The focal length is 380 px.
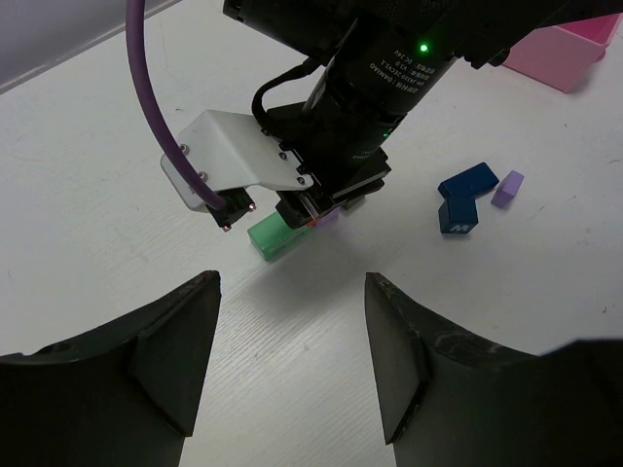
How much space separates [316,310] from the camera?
15.06 inches

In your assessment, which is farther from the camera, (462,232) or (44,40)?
(44,40)

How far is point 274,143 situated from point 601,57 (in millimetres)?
436

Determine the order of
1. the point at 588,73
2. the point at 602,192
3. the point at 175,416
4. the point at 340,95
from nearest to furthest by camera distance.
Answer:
the point at 175,416, the point at 340,95, the point at 602,192, the point at 588,73

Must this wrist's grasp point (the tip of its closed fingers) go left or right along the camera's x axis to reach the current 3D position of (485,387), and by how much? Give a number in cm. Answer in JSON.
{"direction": "right", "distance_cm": 2.9}

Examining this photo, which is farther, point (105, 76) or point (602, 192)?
point (105, 76)

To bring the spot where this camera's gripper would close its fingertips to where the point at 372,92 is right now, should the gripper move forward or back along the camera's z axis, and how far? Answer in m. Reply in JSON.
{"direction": "forward", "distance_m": 0.054}

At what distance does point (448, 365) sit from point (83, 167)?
19.27 inches

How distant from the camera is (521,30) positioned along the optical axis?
14.5 centimetres

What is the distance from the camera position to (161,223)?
1.377 feet

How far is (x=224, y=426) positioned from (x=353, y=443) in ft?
0.385

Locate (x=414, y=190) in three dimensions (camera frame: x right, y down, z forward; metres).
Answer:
(0.124, -0.053, 0.431)

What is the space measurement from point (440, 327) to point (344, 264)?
31.0 centimetres

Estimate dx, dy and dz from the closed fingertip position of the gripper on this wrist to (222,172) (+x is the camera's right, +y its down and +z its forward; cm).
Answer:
(-3.9, -5.1, 5.6)

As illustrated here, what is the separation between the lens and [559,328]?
37.3 cm

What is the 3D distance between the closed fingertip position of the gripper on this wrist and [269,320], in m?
0.241

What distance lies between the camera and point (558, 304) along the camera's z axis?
382 mm

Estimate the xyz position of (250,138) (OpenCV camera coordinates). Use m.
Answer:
(-0.031, -0.057, 0.219)

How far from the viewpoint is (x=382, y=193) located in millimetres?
430

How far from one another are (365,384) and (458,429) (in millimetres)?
316

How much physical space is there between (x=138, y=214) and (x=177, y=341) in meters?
0.360

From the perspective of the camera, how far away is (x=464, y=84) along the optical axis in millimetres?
487

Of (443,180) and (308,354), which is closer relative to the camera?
(308,354)

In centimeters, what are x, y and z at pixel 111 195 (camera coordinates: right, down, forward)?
(-22.0, -4.8, 43.3)

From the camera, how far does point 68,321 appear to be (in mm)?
381

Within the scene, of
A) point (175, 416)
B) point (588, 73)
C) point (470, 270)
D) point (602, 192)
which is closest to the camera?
point (175, 416)

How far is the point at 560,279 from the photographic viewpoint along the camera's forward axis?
391mm
